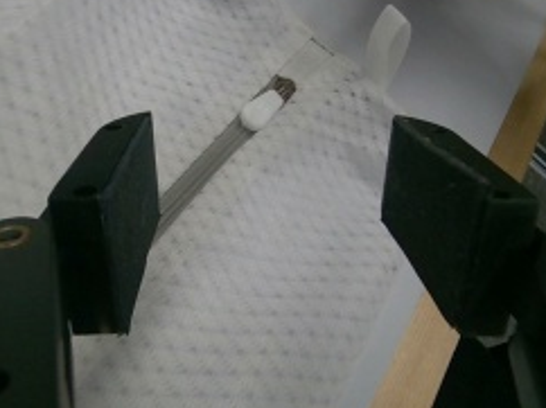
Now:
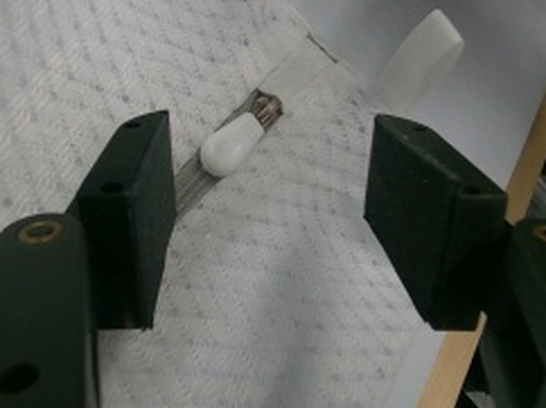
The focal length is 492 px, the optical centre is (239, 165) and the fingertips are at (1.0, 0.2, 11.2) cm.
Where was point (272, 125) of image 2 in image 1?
[289, 97]
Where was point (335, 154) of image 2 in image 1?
[334, 112]
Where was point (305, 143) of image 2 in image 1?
[313, 105]
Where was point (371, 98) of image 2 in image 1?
[361, 76]
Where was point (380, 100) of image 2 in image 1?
[368, 77]
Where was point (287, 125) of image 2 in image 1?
[300, 96]
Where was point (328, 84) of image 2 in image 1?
[328, 69]
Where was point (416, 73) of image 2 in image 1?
[384, 51]
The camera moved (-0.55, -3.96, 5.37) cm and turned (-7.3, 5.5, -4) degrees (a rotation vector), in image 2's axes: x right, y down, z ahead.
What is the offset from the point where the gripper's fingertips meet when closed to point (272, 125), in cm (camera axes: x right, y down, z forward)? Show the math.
Match in image 1: (289, 97)
Lens distortion: small
Without the rotation = (289, 97) rotated by (7.3, -5.5, 4) degrees = (249, 34)
Disparity in y = 34 - 125 = -91 px
Pixels from centre = 34 - 165 = -131 px
Depth = (focal length · move down - pixels from centre · move ahead) / disparity = (492 · (-3.96) - (-131) · 5.37) / (-91) = (-1948.32 - (-703.47)) / (-91) = -1244.85 / (-91) = 13.7 cm
Right of the camera = (x - centre x) · depth / focal length = (272 - 239) · 13.7 / 492 = 0.9 cm
Down from the camera = (y - centre y) · depth / focal length = (125 - 165) · 13.7 / 492 = -1.1 cm
From the fingertips = (right, down, depth) - fingertips = (0.9, -1.1, 13.7) - (1.0, 0.2, 11.2) = (-0.1, -1.3, 2.5) cm
Would the fingertips close on that exact spot? no
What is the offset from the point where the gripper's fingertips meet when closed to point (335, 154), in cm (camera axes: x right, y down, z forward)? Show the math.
Match in image 1: (334, 112)
Lens distortion: small
Without the rotation = (334, 112) rotated by (7.3, -5.5, 4) degrees = (293, 54)
Disparity in y = 54 - 154 = -100 px
Pixels from centre = 54 - 165 = -111 px
Depth = (focal length · move down - pixels from centre · move ahead) / disparity = (492 · (-3.96) - (-111) · 5.37) / (-100) = (-1948.32 - (-596.07)) / (-100) = -1352.25 / (-100) = 13.5 cm
Right of the camera = (x - centre x) · depth / focal length = (335 - 239) · 13.5 / 492 = 2.6 cm
Down from the camera = (y - centre y) · depth / focal length = (154 - 165) · 13.5 / 492 = -0.3 cm
From the fingertips = (right, down, depth) - fingertips = (2.6, -0.3, 13.5) - (1.0, 0.2, 11.2) = (1.6, -0.5, 2.3) cm
Would the fingertips close on that exact spot? no
